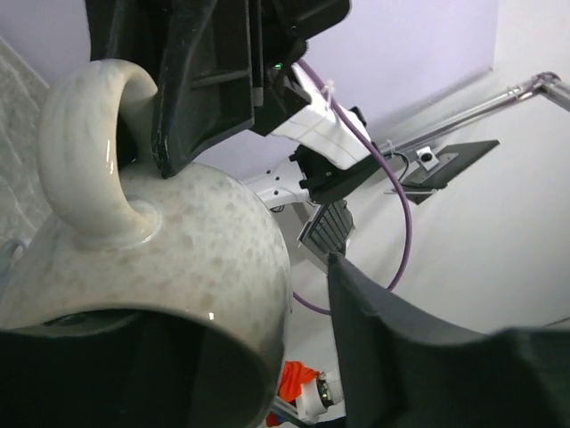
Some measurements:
Does the spot at pixel (x=567, y=165) or the spot at pixel (x=152, y=227) sit farther from the camera? Tell me briefly.

That would be the spot at pixel (x=567, y=165).

Does the spot at pixel (x=436, y=333) fall at a range of less than 6 in from the camera?

Yes.

Which object, the spot at pixel (x=172, y=40) or the spot at pixel (x=529, y=226), has more distance to the camera? Tell me briefly.

The spot at pixel (x=529, y=226) is the more distant one.

If I'm looking through this camera, how far away is the spot at pixel (x=443, y=292)? Tell me briefly.

Estimated at 65.1 in.

How far is the spot at pixel (x=255, y=32) from me, looking through this camera? Tell me briefly.

Estimated at 6.6 in.

Straight-line distance, the spot at pixel (x=529, y=226) to the spot at pixel (x=255, y=32)? Tell me briefly.

Somewhere around 63.5 in.

